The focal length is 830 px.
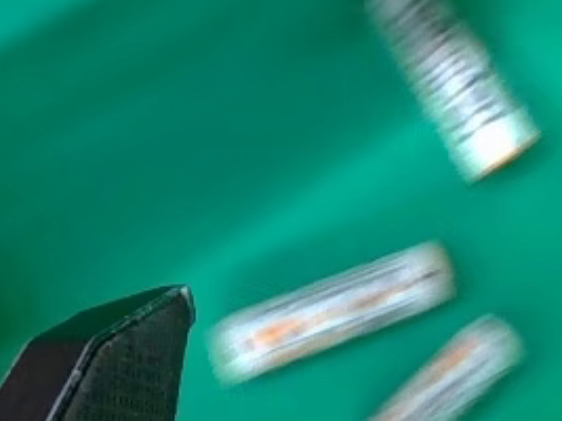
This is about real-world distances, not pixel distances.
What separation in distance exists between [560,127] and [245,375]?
0.315 feet

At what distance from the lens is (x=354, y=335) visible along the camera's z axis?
19.2 cm

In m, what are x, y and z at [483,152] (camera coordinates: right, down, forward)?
(0.048, -0.014, 0.194)

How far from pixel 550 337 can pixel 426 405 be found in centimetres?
3.6

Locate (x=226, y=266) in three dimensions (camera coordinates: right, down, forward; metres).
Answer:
(-0.012, 0.013, 0.193)

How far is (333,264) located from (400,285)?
1.6cm

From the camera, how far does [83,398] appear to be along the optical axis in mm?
70

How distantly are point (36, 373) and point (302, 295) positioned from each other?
123 millimetres

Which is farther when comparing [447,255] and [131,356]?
[447,255]

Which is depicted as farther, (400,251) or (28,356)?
(400,251)

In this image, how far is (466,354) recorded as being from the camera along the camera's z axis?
0.632 ft

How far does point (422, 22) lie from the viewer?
191mm

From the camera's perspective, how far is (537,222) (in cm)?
19.8

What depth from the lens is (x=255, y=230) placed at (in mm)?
195

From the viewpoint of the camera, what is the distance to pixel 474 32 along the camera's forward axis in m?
0.199

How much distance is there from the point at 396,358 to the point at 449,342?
0.013 metres

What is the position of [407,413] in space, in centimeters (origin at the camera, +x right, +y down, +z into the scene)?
(2.9, 4.7, 18.9)

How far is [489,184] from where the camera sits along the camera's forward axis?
198 millimetres

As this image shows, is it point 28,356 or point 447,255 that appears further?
point 447,255

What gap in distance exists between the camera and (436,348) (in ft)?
0.644

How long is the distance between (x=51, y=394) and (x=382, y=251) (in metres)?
0.133
